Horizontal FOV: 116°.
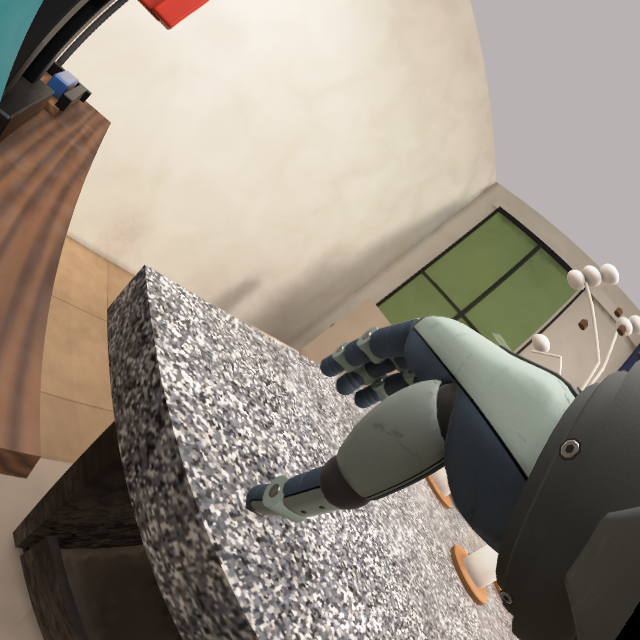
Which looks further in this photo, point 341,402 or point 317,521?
point 341,402

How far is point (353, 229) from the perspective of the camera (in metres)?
2.395

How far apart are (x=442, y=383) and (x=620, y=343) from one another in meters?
2.874

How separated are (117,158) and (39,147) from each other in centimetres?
135.1

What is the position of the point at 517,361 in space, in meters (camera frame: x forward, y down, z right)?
(0.070, 0.011, 0.051)

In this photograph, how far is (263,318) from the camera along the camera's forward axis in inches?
105.93

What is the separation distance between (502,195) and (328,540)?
3.361 meters

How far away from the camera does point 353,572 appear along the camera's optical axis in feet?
0.587

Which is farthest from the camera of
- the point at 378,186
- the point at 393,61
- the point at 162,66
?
the point at 378,186

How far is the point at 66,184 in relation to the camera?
25.3 cm

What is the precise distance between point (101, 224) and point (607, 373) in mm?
3575

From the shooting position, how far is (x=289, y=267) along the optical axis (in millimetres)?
2390

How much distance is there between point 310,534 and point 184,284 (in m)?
2.103

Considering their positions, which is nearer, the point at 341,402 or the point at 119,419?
the point at 119,419

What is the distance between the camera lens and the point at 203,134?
4.482 ft

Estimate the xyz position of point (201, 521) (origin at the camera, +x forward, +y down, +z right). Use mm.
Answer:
(122, 96, -56)

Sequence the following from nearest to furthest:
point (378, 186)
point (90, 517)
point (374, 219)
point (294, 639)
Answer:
point (294, 639), point (90, 517), point (378, 186), point (374, 219)

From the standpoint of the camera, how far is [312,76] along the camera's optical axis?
135.8cm

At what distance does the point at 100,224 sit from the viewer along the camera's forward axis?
4.643ft

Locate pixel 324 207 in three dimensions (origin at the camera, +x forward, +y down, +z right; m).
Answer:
(2.109, -0.781, 0.031)

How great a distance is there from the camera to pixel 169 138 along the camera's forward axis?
1292 mm

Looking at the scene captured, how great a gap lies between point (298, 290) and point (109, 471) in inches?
94.53

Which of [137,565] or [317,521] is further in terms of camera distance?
[137,565]
